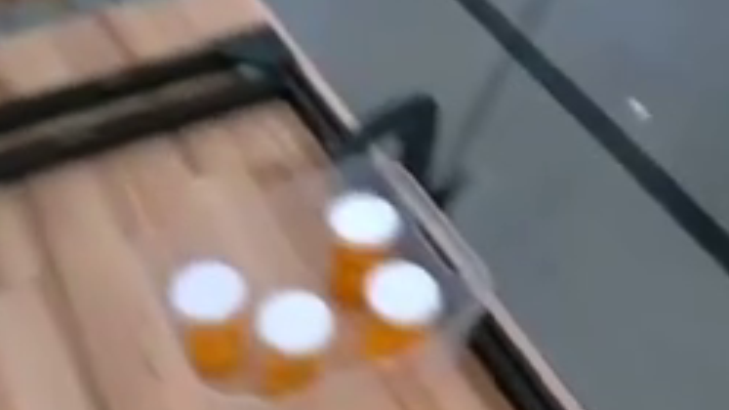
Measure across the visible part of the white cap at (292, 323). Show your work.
Actual size: about 4.6 cm
Edges: (256, 323), (332, 323)
Apparent size = 332 - 256 = 76 px
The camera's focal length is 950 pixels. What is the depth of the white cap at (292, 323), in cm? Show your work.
Depth = focal length * actual size / apparent size = 950 * 4.6 / 76 = 57.5 cm
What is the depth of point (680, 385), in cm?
164.2
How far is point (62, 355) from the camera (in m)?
0.645
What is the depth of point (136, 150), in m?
0.770
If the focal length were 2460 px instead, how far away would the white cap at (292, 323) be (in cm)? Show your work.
Depth = focal length * actual size / apparent size = 2460 * 4.6 / 76 = 148.9 cm
